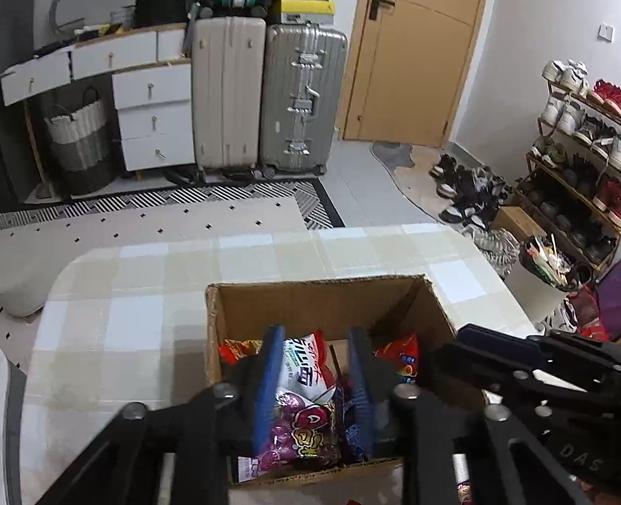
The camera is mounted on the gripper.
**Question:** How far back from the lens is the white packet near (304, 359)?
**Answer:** 29.0 centimetres

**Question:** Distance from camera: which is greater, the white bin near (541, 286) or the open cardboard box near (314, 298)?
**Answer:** The white bin

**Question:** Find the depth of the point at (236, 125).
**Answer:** 137.1 centimetres

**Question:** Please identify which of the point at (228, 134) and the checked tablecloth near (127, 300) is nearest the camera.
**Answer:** The checked tablecloth near (127, 300)

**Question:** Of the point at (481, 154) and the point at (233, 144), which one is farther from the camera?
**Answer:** The point at (481, 154)

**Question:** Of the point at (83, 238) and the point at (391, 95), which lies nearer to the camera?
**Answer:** The point at (83, 238)

